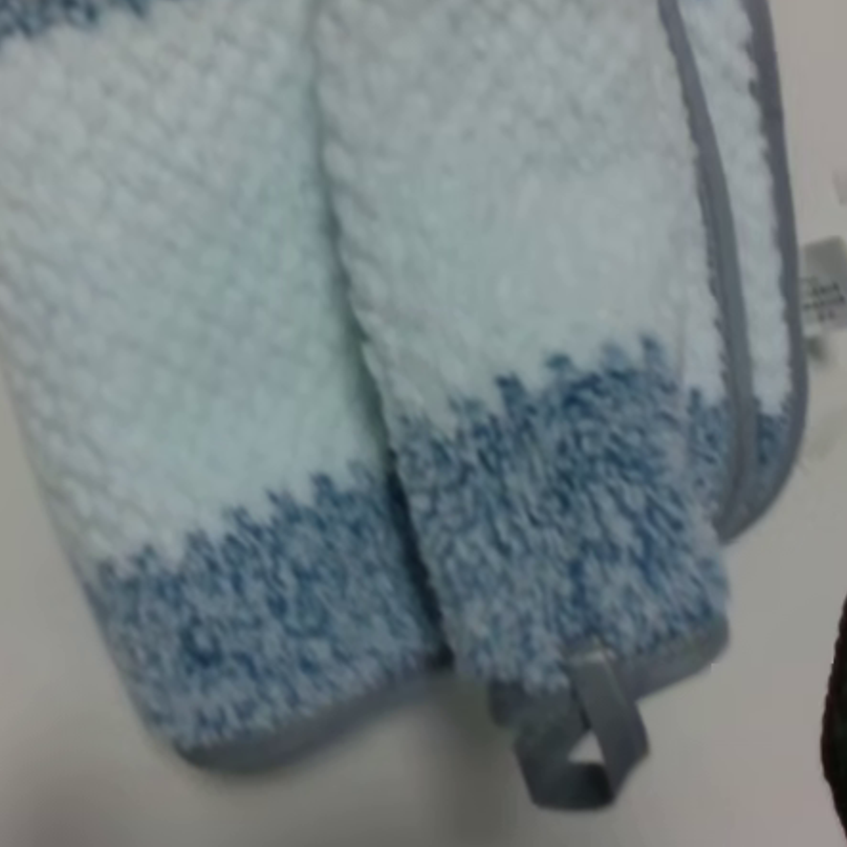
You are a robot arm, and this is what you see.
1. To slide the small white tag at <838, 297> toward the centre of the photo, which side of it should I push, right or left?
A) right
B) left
A) right
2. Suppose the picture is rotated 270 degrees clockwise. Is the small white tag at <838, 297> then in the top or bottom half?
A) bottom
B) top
B) top
